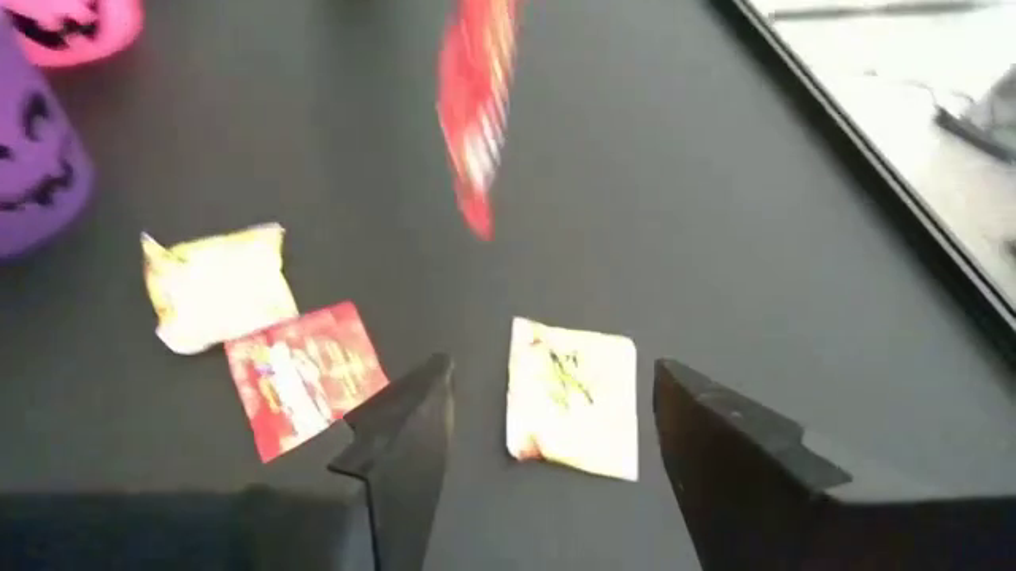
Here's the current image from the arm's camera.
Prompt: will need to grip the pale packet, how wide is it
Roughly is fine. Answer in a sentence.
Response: The span of the pale packet from edge to edge is 8 centimeters.

